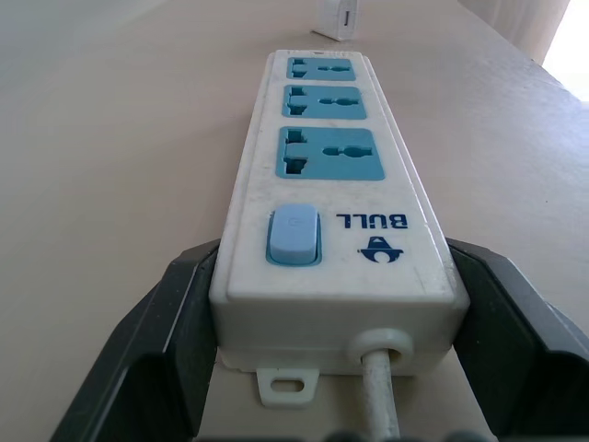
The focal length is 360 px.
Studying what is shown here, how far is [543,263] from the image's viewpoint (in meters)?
0.13

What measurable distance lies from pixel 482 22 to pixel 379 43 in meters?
0.16

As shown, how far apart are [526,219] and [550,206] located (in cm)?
1.7

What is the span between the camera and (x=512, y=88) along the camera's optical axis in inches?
10.05

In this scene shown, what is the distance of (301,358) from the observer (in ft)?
0.29

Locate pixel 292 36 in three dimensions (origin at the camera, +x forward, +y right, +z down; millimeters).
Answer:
(343, -2, -178)

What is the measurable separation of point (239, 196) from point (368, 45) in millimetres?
280

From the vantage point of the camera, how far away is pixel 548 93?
250 millimetres

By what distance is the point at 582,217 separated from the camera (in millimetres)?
151

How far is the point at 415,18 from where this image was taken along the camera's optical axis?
0.40 meters

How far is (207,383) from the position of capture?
78mm

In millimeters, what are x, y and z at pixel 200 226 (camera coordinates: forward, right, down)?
(145, -38, 1)

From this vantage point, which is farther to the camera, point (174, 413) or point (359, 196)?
point (359, 196)

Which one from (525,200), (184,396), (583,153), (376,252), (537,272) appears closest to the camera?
(184,396)

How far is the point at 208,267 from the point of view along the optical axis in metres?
0.08

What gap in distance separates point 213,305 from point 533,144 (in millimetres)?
201

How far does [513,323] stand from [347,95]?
4.73 inches

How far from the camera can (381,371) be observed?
8.1 centimetres

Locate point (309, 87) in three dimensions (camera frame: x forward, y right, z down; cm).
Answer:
(16.4, 0.7, -6.1)

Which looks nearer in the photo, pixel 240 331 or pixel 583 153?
pixel 240 331

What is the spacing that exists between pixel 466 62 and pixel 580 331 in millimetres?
293

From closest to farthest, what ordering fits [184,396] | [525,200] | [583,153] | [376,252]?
1. [184,396]
2. [376,252]
3. [525,200]
4. [583,153]
